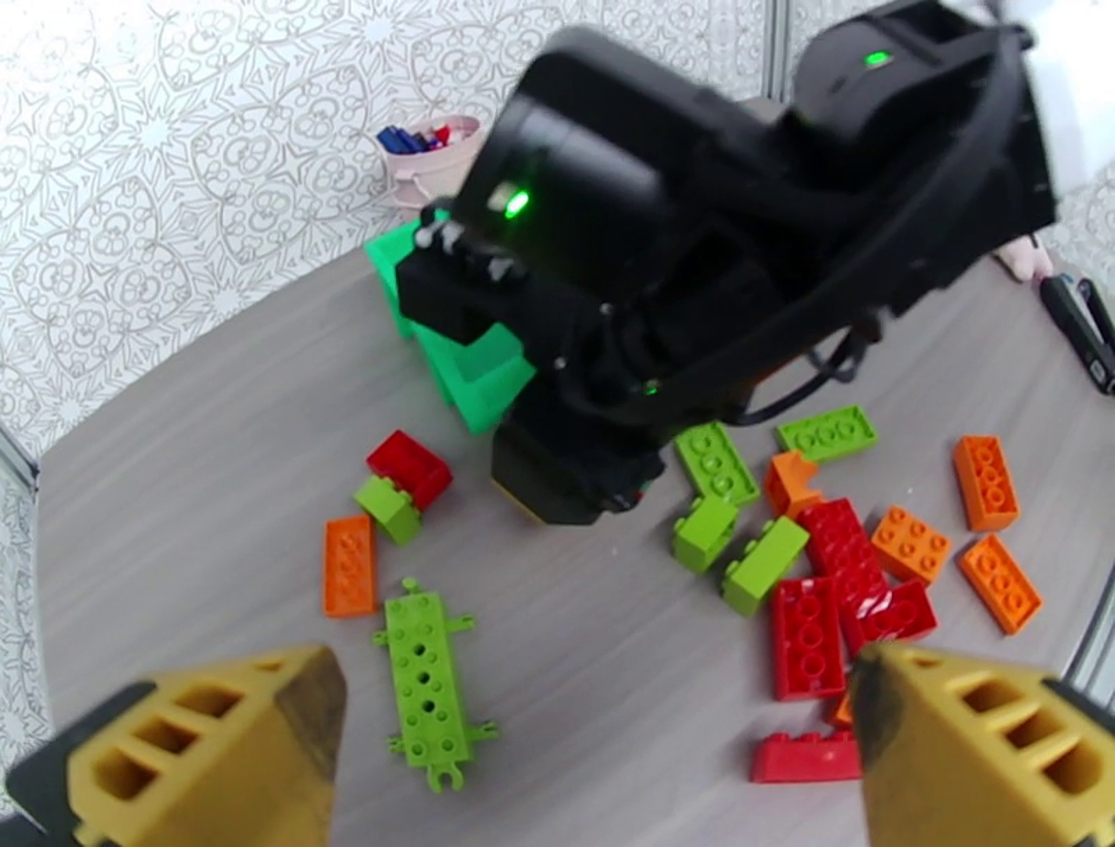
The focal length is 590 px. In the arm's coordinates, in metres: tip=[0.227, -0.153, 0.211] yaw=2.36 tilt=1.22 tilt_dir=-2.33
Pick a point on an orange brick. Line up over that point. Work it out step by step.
Orange brick: pixel (988, 566)
Going straight down, the gripper lands at: (616, 784)
Offset right in the picture ≈ 0.237 m
Offset up in the picture ≈ 0.090 m
Picture right, in the arm's axes = (cos(yaw), sin(yaw)) = (cos(2.36), sin(2.36)) = (-0.710, 0.704)
Picture up, in the arm's axes = (-sin(yaw), cos(yaw)) = (-0.704, -0.710)
Move = offset right × picture right + offset up × picture up = 0.237 × (-0.710, 0.704) + 0.090 × (-0.704, -0.710) = (-0.232, 0.103) m
Goal = tip + move = (0.227, -0.153) + (-0.232, 0.103) = (-0.005, -0.050) m
Distance to move = √((-0.232)² + 0.103²) = 0.254 m
Lined up before the move (within 0.02 m)? 0.254 ≥ 0.02, so no
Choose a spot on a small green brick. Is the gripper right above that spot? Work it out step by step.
Small green brick: pixel (389, 504)
Going straight down, the gripper lands at: (616, 784)
Offset right in the picture ≈ -0.125 m
Offset up in the picture ≈ 0.152 m
Picture right, in the arm's axes = (cos(yaw), sin(yaw)) = (cos(2.36), sin(2.36)) = (-0.710, 0.704)
Picture up, in the arm's axes = (-sin(yaw), cos(yaw)) = (-0.704, -0.710)
Move = offset right × picture right + offset up × picture up = -0.125 × (-0.710, 0.704) + 0.152 × (-0.704, -0.710) = (-0.018, -0.196) m
Goal = tip + move = (0.227, -0.153) + (-0.018, -0.196) = (0.209, -0.349) m
Distance to move = √((-0.018)² + (-0.196)²) = 0.197 m
Lined up (within 0.02 m)? 0.197 ≥ 0.02, so no
